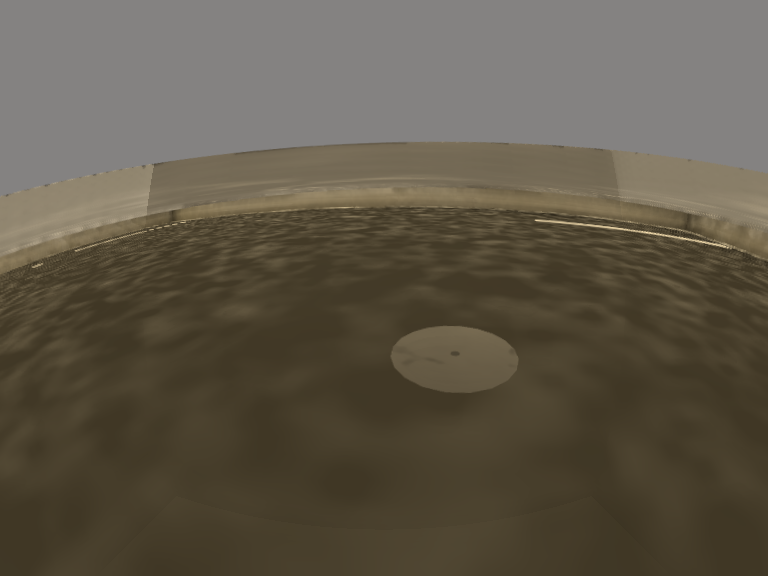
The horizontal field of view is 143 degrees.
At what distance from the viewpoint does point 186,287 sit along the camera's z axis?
0.33 meters

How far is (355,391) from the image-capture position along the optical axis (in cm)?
15.0

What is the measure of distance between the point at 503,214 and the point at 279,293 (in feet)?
3.43

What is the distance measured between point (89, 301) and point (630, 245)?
101.5 cm

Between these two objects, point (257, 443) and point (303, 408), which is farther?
point (303, 408)

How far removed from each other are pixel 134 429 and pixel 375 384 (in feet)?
0.43

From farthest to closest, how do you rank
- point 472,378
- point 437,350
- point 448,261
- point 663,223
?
point 663,223, point 448,261, point 437,350, point 472,378

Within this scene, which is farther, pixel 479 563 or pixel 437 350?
pixel 437 350

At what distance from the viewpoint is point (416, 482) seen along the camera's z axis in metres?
0.10

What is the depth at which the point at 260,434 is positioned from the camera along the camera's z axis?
0.386 feet

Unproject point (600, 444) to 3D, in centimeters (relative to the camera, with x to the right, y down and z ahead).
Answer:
(9.3, 6.7, 9.7)

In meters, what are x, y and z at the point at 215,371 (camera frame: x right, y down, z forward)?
(-0.103, 0.051, 0.163)

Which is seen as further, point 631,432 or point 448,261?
point 448,261

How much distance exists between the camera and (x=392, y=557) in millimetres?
67

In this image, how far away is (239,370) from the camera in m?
0.17

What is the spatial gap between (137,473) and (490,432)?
0.15m

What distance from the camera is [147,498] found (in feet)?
0.24

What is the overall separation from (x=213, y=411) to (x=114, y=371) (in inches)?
4.10

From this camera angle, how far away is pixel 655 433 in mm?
92

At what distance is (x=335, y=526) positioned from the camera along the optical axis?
78mm

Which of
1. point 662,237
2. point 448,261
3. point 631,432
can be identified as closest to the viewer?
point 631,432

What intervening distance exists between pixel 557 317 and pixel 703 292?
28.3cm

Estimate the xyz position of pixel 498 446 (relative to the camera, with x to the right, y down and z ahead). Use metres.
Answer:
(0.047, 0.065, 0.108)
